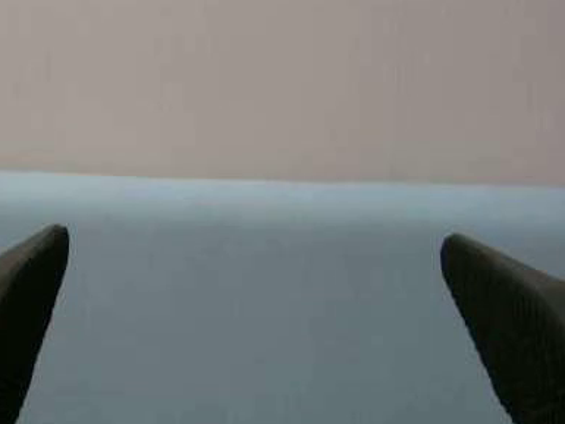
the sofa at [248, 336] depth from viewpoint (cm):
68.2
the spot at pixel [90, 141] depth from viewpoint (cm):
78.7
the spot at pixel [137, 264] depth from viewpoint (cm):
69.0
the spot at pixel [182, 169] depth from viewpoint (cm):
79.2
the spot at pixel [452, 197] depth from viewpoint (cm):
67.2
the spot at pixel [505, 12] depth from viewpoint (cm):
72.3
